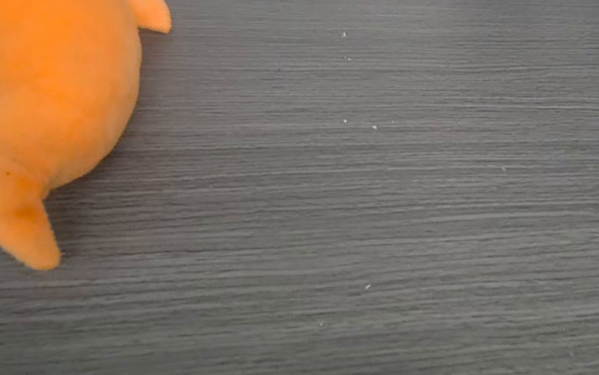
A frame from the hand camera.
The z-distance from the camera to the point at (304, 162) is 23 centimetres.
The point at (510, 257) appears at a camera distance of 19 centimetres.
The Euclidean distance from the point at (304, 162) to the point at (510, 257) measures 10 centimetres.
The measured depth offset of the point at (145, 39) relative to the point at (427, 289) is 10 centimetres.
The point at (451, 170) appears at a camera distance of 22 centimetres.
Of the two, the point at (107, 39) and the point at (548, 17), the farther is the point at (548, 17).
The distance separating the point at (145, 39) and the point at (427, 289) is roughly 20 centimetres.
